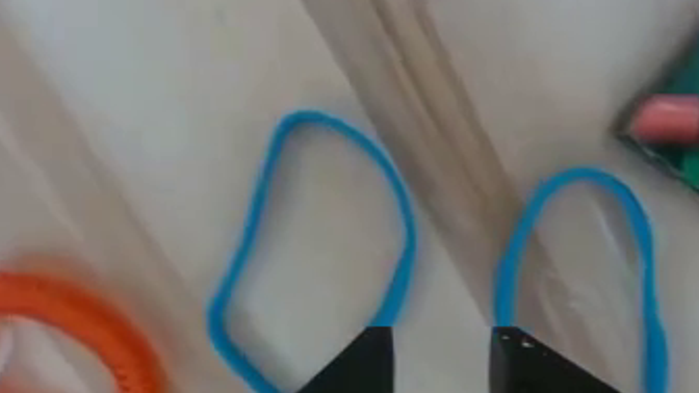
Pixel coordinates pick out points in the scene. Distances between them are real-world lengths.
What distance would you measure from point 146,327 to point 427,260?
2.62 inches

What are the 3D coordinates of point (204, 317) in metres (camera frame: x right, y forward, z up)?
(-0.033, 0.154, -0.028)

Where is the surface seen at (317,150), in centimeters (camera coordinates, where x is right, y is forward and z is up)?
(-0.7, 14.4, 0.9)

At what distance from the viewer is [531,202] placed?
142mm

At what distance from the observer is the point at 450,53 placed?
0.137 meters

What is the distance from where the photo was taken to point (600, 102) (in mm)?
137

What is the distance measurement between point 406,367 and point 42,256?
86mm

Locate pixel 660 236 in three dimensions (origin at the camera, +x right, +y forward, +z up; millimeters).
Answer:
(67, 142, -9)

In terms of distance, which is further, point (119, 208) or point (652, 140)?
point (119, 208)

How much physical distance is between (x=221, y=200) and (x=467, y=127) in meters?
0.055

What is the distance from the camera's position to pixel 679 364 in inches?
5.86

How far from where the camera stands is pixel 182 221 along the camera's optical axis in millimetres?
149

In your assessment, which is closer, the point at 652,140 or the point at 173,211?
the point at 652,140

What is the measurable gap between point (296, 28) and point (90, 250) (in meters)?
0.067

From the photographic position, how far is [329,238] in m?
0.148

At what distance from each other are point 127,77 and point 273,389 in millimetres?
76

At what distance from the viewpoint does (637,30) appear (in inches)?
5.24

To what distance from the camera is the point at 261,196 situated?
0.146 m

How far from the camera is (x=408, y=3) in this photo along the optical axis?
0.135 metres

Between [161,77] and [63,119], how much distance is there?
2.3cm
